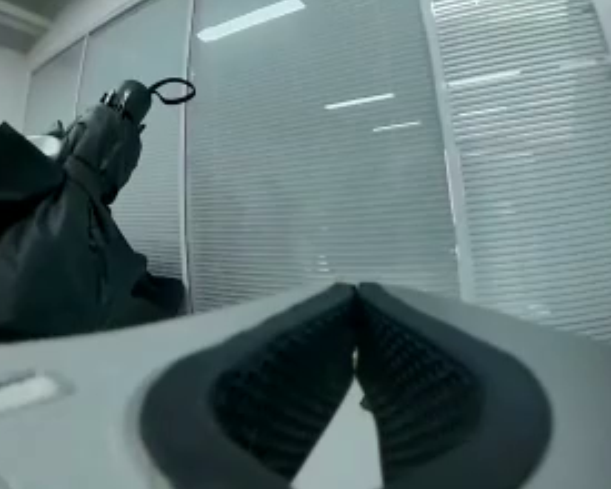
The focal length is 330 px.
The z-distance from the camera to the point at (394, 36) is 92 centimetres.
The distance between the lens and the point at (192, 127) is 138 centimetres.
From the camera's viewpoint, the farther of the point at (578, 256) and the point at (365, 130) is the point at (365, 130).
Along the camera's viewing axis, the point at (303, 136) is 113 centimetres out.
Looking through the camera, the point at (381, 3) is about 92 centimetres away.
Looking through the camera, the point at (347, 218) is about 109 centimetres away.
